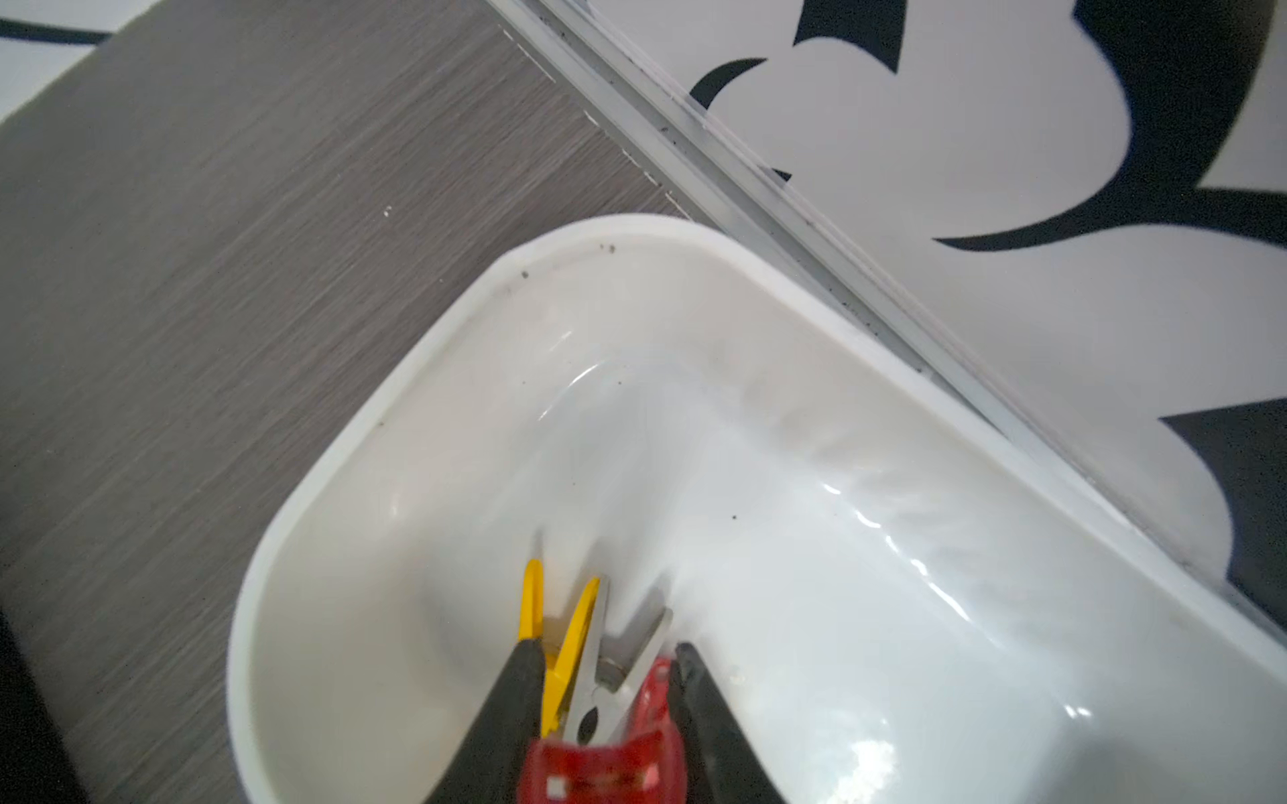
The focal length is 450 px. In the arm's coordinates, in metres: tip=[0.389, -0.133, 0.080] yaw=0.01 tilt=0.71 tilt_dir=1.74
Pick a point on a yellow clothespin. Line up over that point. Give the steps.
Yellow clothespin: pixel (571, 648)
Going straight down, the gripper lands at: (646, 608)
Offset right in the picture ≈ -0.022 m
Offset up in the picture ≈ -0.010 m
Picture right, in the arm's axes = (cos(yaw), sin(yaw)) = (cos(0.01), sin(0.01)) = (1.000, 0.010)
Picture up, in the arm's axes = (-sin(yaw), cos(yaw)) = (-0.010, 1.000)
Move = offset right × picture right + offset up × picture up = -0.022 × (1.000, 0.010) + (-0.010) × (-0.010, 1.000) = (-0.022, -0.010) m
Target = tip + move = (0.389, -0.133) + (-0.022, -0.010) = (0.367, -0.143) m
Length of the move = √((-0.022)² + (-0.010)²) = 0.024 m
Lined up to begin with (within 0.02 m)? 0.024 ≥ 0.02, so no
